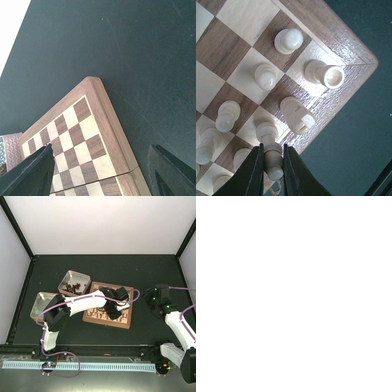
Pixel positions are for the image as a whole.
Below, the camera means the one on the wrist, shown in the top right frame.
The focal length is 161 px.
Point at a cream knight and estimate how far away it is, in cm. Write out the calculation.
Pixel: (297, 115)
Opposite edges: (287, 123), (304, 106)
Apparent size = sqrt((304 - 287)**2 + (123 - 106)**2) = 24 px
Physical size ~ 1.5 cm
Distance from the camera = focal length * physical size / apparent size = 161 * 1.5 / 24 = 10.1 cm
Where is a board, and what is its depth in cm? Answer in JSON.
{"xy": [334, 45], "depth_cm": 11.5}
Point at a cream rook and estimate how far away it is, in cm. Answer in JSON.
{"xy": [324, 73], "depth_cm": 9.0}
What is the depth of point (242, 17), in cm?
10.4
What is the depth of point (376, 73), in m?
0.151
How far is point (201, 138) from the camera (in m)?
0.119
